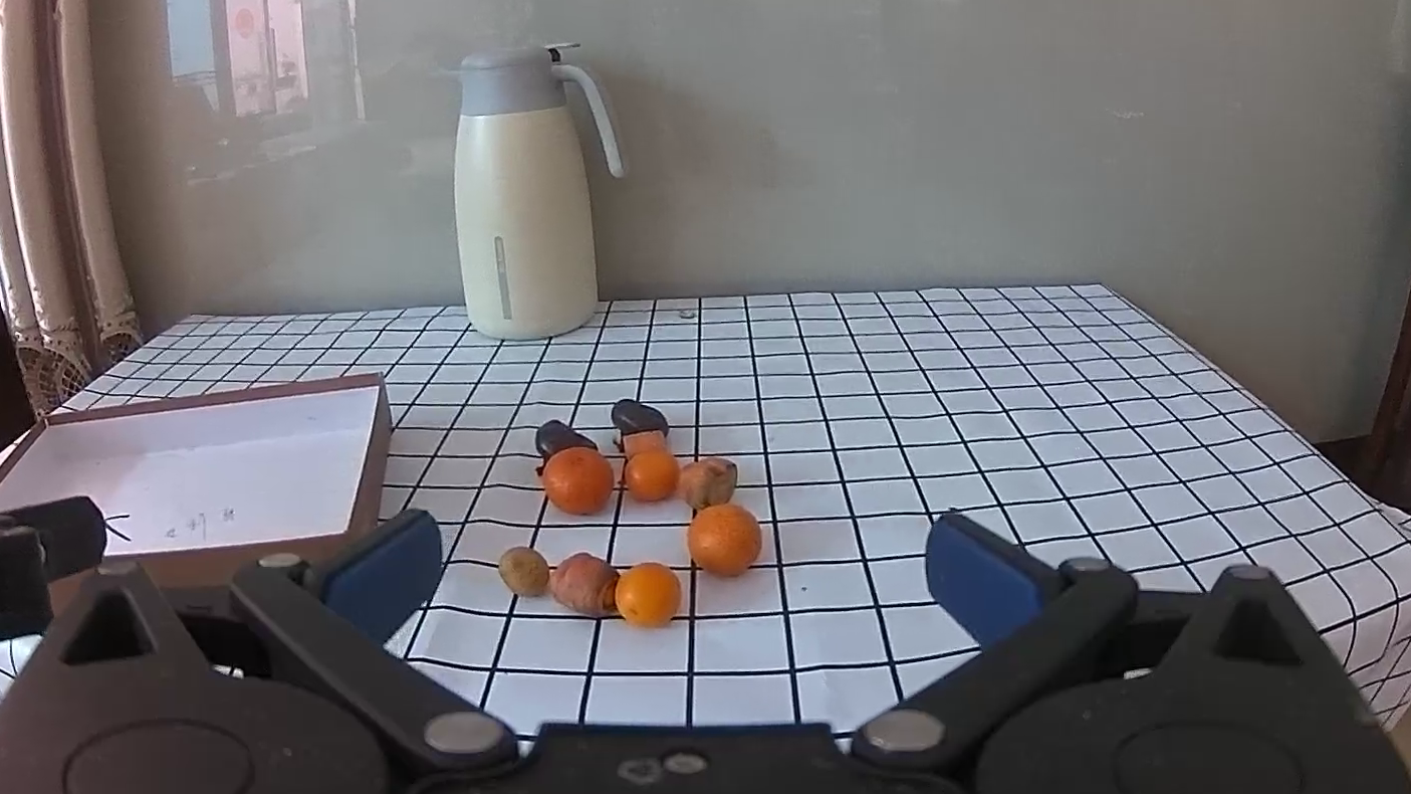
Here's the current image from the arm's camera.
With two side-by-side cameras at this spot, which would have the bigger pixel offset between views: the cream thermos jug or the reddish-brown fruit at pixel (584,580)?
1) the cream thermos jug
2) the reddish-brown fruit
2
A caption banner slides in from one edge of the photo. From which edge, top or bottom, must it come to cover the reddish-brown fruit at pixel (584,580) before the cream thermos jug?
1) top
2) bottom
2
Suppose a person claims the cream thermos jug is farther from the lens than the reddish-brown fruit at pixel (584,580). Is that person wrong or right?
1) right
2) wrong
1
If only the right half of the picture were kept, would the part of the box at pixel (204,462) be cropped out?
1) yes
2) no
1
